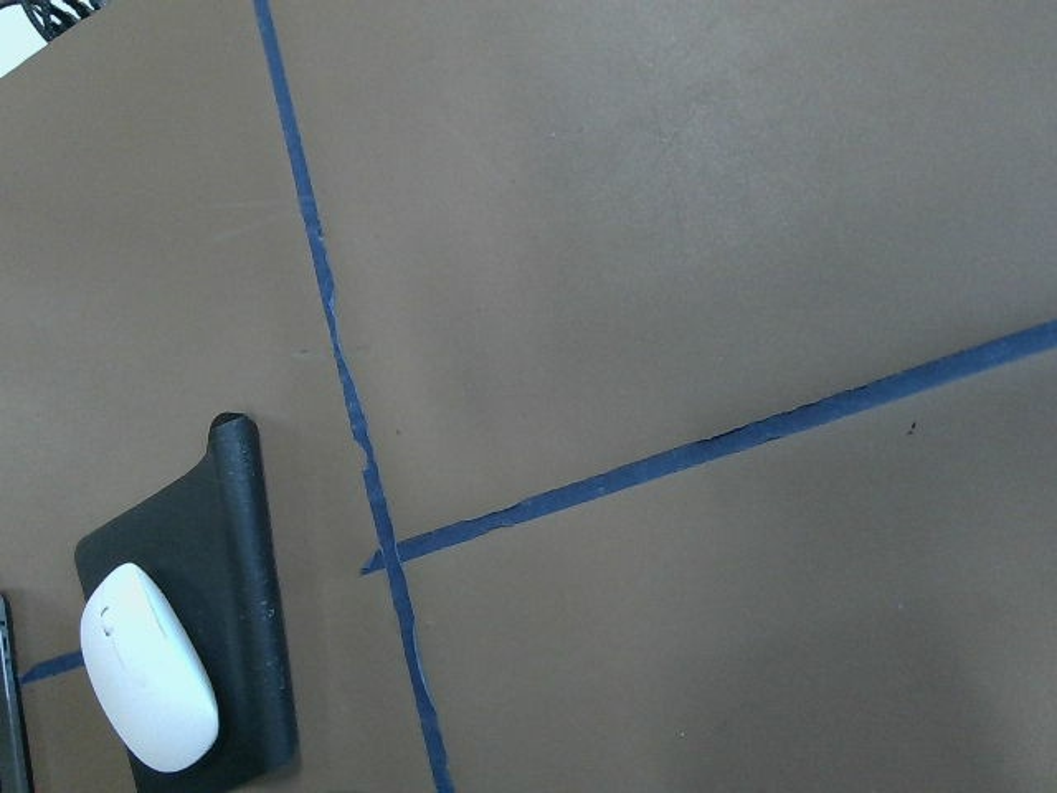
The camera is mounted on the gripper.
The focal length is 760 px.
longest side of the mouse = 10.9 cm.
